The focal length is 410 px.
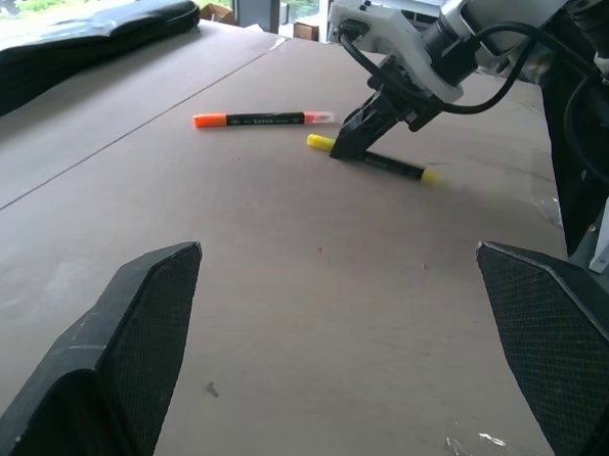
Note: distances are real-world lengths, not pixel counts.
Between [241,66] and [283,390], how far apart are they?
437 millimetres

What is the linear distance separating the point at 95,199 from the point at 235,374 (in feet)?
0.568

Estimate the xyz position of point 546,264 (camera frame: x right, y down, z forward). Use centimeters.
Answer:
(4.6, 0.7, 7.7)

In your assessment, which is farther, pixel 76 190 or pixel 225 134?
pixel 225 134

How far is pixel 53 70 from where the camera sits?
427 mm

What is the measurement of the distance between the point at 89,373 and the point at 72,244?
0.219 meters

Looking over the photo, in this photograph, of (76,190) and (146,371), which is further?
(76,190)

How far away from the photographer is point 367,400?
0.180 m

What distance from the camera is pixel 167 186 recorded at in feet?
0.979

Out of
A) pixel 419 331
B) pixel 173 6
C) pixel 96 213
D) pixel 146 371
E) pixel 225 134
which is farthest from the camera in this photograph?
pixel 173 6

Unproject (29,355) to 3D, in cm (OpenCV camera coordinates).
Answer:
(-12.9, 6.0, 18.3)

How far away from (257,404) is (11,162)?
282mm

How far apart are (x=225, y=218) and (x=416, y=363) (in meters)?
0.151

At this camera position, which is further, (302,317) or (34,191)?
(34,191)

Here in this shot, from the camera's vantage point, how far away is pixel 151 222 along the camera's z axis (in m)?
0.264

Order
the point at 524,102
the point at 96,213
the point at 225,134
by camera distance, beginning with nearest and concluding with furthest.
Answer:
the point at 96,213
the point at 225,134
the point at 524,102

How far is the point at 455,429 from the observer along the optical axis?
0.173m

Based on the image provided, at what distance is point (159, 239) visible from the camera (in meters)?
0.251

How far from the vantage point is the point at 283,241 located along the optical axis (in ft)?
0.848

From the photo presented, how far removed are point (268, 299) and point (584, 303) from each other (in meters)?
0.170

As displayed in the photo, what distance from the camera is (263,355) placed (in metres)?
0.193

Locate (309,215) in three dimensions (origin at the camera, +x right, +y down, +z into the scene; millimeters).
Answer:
(3, -9, 283)

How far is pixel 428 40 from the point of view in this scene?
0.280m
